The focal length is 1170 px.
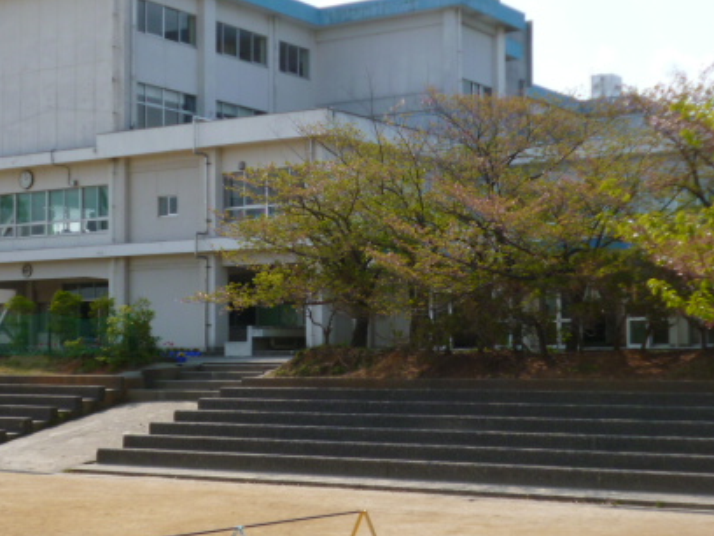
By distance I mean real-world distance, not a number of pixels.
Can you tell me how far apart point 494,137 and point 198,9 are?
742 inches

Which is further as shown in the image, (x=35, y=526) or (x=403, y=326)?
(x=403, y=326)

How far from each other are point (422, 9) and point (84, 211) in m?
13.9

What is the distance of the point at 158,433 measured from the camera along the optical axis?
23339mm

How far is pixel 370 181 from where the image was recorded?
2572cm

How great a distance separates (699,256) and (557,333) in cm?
1599

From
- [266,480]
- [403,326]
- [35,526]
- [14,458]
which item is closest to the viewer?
[35,526]

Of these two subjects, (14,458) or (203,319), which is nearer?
(14,458)

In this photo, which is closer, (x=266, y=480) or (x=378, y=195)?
(x=266, y=480)

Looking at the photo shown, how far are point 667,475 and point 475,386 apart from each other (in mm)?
6300

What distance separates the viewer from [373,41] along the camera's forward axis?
142ft

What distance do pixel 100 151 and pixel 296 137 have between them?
24.9 ft

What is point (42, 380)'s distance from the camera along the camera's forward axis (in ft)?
96.5

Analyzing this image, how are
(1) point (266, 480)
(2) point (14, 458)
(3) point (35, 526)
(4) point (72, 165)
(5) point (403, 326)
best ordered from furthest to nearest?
(4) point (72, 165)
(5) point (403, 326)
(2) point (14, 458)
(1) point (266, 480)
(3) point (35, 526)

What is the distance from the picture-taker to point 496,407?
836 inches

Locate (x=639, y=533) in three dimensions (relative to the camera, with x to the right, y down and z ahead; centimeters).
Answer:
(326, 306, 1353)

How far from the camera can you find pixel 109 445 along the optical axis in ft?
78.9

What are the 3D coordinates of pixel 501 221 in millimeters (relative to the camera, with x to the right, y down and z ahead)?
(2763, -888, 22351)

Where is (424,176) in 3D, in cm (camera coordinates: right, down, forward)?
(150, -204, 2598)

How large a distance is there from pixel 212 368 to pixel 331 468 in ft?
34.2

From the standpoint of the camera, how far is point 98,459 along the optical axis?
22708 mm

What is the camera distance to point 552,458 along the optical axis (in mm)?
18514

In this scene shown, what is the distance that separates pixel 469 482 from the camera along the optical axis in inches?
724
